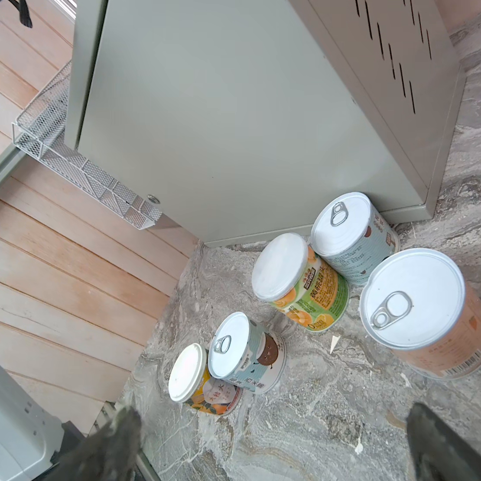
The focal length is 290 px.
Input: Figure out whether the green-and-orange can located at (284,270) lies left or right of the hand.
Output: Right
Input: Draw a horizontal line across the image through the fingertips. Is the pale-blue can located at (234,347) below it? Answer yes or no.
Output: No
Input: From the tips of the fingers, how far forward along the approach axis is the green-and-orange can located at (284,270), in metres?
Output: 0.195 metres
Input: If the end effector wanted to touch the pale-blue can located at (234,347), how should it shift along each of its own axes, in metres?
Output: Left 0.038 metres; down 0.151 metres; forward 0.192 metres
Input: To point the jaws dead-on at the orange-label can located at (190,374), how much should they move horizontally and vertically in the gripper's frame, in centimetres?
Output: Left 9.3 centimetres; down 18.7 centimetres
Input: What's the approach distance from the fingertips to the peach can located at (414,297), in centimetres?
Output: 10.9 centimetres
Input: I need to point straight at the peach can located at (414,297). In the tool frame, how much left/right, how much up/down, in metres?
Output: Right 0.105 metres; down 0.031 metres
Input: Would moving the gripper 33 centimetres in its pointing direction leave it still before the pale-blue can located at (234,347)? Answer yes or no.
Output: No
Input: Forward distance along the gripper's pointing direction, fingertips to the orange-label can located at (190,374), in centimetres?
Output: 18.9 centimetres
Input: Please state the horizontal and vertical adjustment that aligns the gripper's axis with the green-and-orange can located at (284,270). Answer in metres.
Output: Right 0.017 metres; down 0.058 metres
